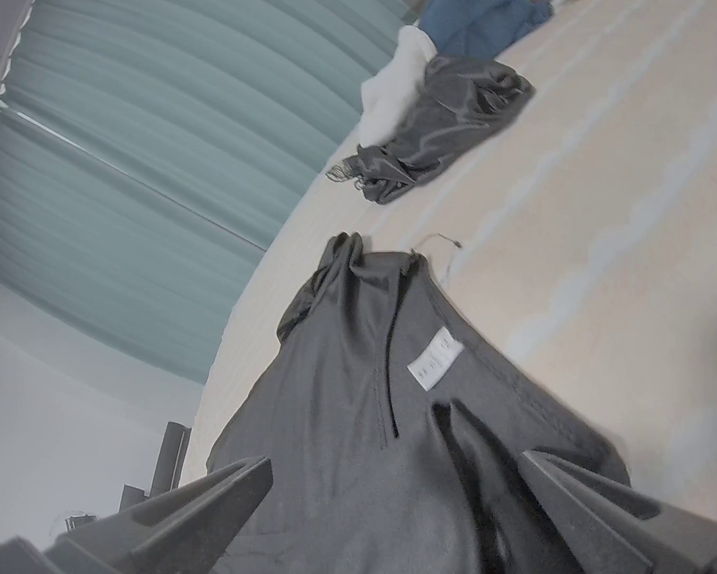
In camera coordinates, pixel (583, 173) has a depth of 12.0 centimetres.
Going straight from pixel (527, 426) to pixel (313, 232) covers 56.9 centimetres.
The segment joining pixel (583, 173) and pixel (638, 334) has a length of 10.0 centimetres.
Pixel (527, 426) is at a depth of 8.4 centimetres.
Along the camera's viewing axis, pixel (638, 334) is 6.8 centimetres out.
